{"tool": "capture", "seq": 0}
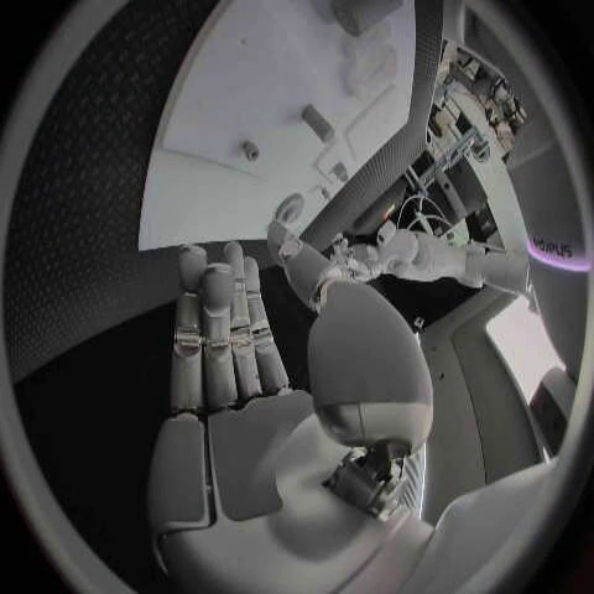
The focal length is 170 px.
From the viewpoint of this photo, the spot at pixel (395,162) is 0.437 meters away.
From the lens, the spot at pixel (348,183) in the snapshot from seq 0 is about 0.387 meters away.
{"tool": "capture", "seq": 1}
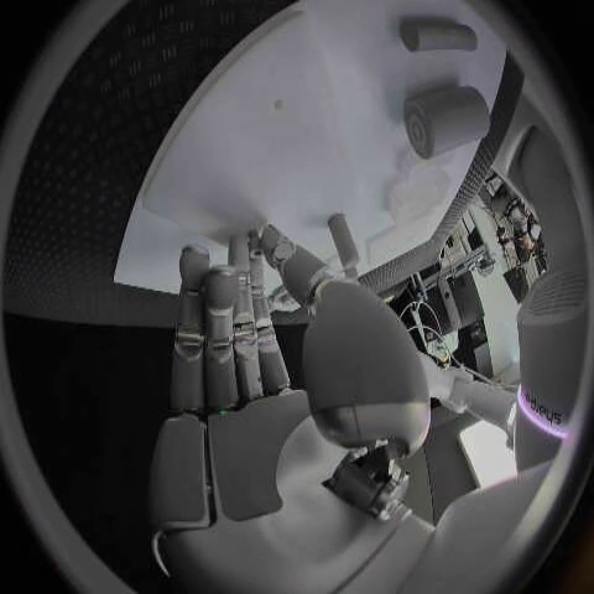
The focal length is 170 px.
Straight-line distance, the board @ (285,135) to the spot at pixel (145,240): 0.121 meters.
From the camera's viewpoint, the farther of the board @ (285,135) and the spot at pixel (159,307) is the spot at pixel (159,307).
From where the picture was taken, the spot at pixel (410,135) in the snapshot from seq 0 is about 0.318 meters away.
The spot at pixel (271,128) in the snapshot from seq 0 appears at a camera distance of 0.137 meters.
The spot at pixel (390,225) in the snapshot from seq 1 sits 0.195 meters from the camera.
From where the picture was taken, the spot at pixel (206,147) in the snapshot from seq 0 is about 0.111 meters away.
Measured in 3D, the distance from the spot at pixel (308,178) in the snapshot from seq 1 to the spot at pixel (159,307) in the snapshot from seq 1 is 0.262 meters.
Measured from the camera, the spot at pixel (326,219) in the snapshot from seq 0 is 0.526 meters away.
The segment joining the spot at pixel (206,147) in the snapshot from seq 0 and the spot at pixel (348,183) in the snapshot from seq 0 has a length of 0.379 meters.
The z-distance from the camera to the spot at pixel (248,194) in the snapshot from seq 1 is 0.096 meters.
